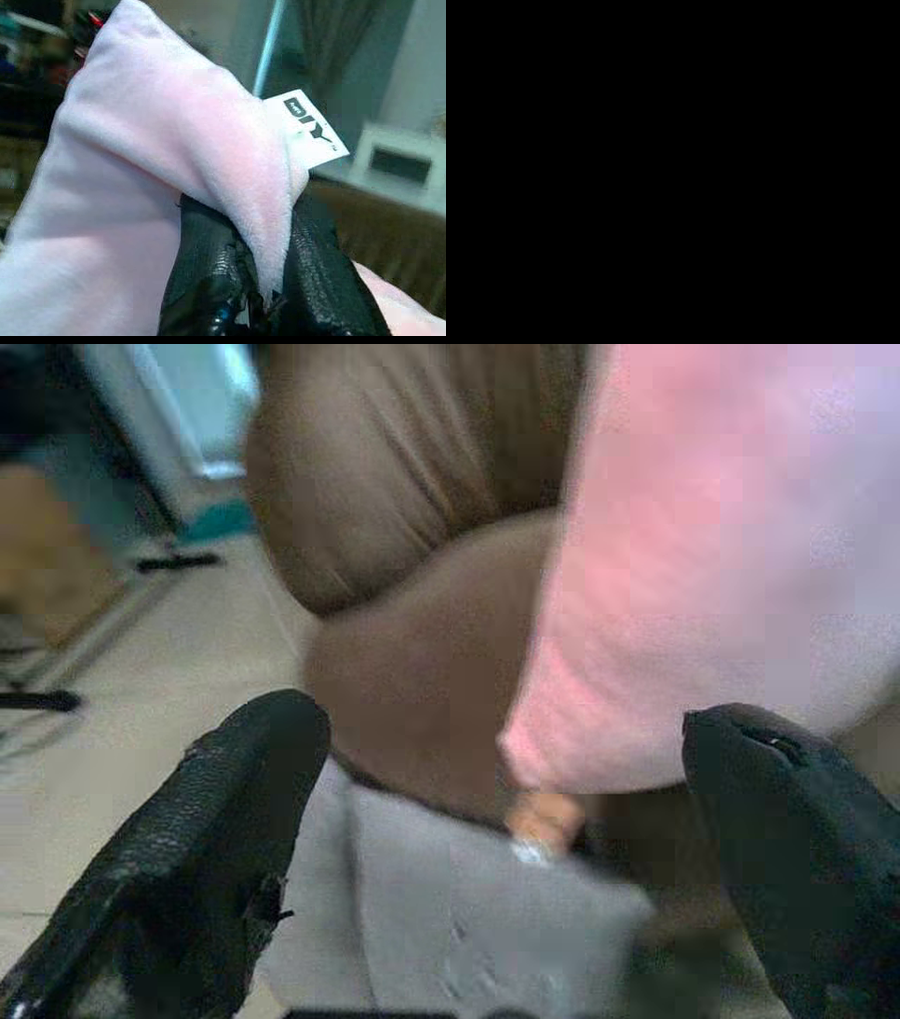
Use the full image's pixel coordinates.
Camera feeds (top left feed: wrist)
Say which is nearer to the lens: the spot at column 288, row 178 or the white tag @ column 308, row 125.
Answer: The spot at column 288, row 178.
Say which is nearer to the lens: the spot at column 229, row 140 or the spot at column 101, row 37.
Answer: The spot at column 229, row 140.
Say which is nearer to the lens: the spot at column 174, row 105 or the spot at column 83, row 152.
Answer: The spot at column 174, row 105.
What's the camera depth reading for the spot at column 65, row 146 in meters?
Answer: 0.123 m.
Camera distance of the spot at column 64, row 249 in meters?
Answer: 0.114 m.
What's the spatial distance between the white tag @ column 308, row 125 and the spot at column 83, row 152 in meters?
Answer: 0.070 m.
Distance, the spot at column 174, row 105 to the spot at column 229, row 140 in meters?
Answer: 0.026 m.
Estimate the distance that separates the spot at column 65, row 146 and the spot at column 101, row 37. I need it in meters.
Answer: 0.047 m.
